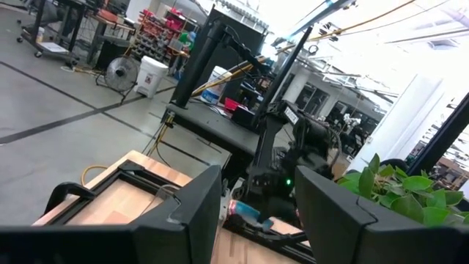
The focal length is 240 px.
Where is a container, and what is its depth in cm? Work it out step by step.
Position in the image: (152, 72)
Edges: (140, 92), (156, 61)
Apparent size = √((156 - 140)² + (92 - 61)²) = 35 px
Actual size ≈ 55.6 cm
Distance from the camera = focal length · actual size / apparent size = 240 · 55.6 / 35 = 381.3 cm
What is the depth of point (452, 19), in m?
3.278
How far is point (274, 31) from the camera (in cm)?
487.7
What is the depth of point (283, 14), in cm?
467.9
